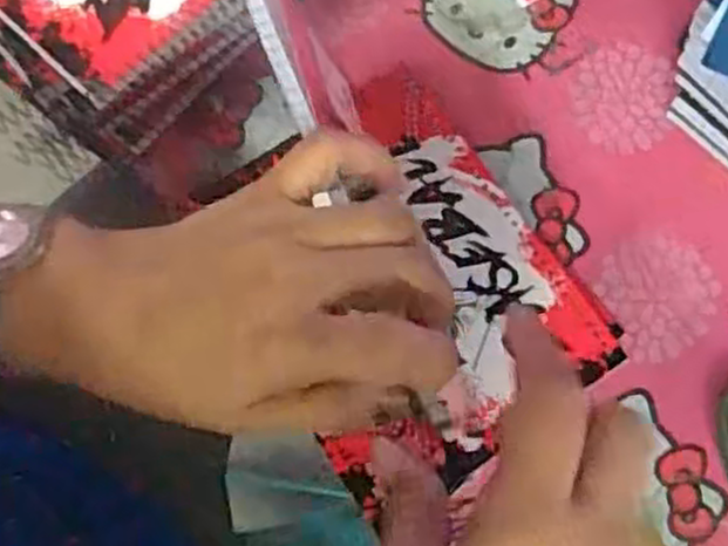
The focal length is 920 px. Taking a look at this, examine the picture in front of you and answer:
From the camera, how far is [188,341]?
0.30 meters

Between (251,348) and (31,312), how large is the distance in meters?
0.08

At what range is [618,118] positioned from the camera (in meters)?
0.49

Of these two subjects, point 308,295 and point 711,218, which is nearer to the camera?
point 308,295

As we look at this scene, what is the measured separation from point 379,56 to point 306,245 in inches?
9.86

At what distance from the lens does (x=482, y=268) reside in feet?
1.53

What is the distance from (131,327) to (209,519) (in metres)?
0.21

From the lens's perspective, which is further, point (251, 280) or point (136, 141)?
point (136, 141)

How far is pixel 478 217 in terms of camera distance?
474mm

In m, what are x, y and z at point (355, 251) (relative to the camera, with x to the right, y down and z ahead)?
(-0.002, -0.008, 0.309)

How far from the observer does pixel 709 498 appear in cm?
43.8

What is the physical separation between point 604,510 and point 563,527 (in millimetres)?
17

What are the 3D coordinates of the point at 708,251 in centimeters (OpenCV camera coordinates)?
(18.3, -1.1, 46.8)

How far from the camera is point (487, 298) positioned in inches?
18.25

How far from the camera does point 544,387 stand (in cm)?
26.3

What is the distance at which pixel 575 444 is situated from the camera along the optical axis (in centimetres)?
25.2

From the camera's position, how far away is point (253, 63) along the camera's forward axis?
51.7cm

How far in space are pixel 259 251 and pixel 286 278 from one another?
0.01 m

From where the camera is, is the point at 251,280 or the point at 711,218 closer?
the point at 251,280

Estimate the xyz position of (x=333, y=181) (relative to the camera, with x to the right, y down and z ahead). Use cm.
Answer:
(-1.0, -3.4, 33.4)

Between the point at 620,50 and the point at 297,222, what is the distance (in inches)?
10.76
